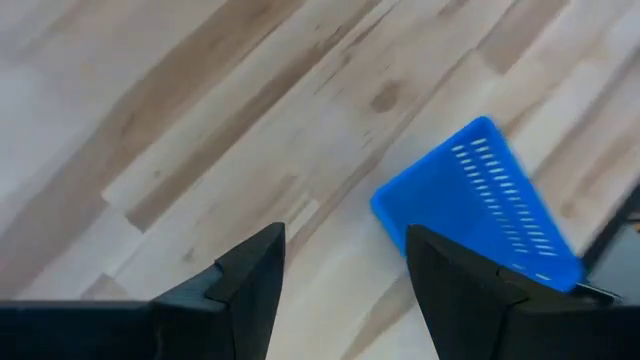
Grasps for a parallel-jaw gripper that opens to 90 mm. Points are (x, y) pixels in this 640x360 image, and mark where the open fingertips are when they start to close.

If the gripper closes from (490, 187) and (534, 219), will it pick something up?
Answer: No

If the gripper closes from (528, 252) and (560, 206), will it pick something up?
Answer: No

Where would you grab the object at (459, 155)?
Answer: [[525, 272], [536, 291]]

